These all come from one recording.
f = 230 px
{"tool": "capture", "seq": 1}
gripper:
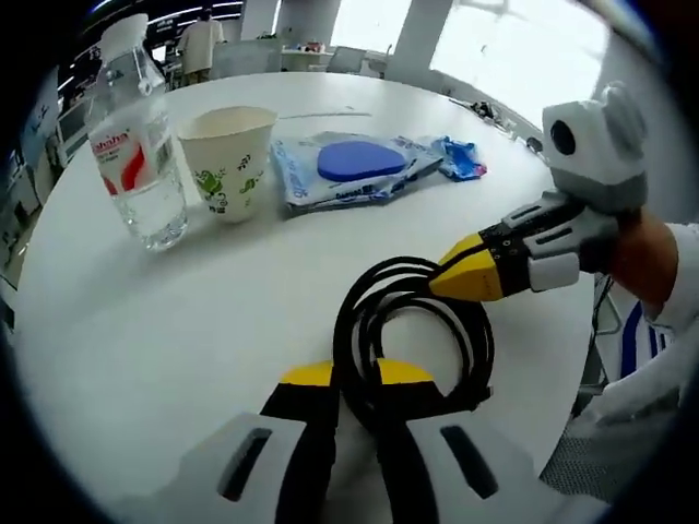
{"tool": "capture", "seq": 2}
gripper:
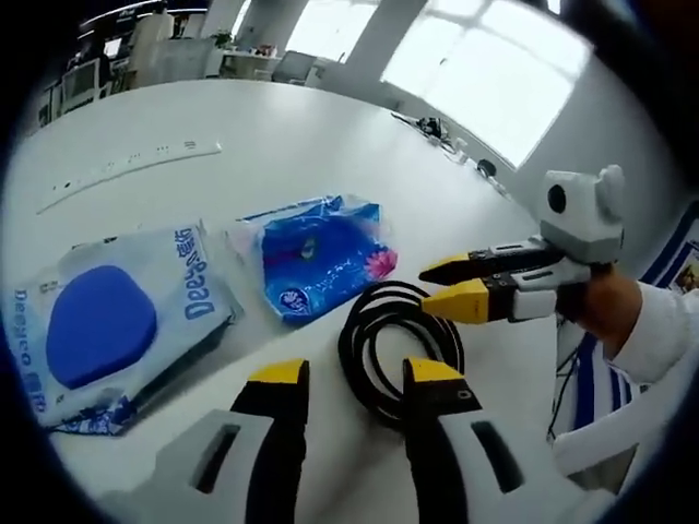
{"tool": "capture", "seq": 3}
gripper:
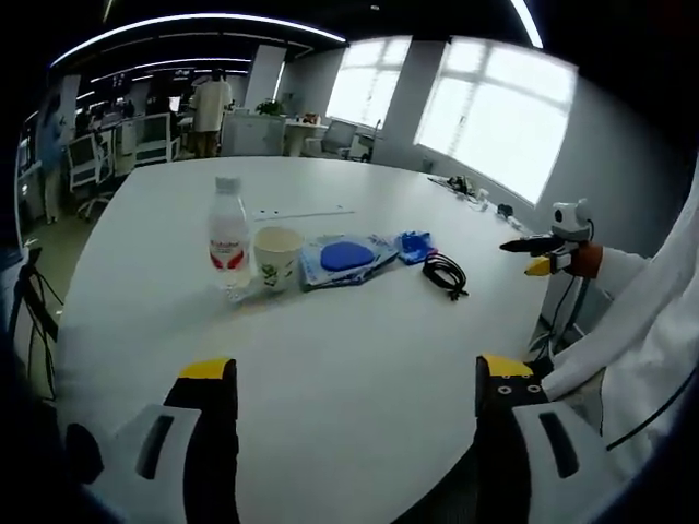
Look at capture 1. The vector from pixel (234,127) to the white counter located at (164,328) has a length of 6.0 inches.
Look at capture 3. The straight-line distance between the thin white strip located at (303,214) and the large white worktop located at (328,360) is 15.5 inches.
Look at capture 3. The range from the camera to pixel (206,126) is 70.5 inches.
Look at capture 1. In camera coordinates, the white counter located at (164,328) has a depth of 4.2 inches.
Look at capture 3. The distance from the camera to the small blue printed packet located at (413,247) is 21.5 inches.
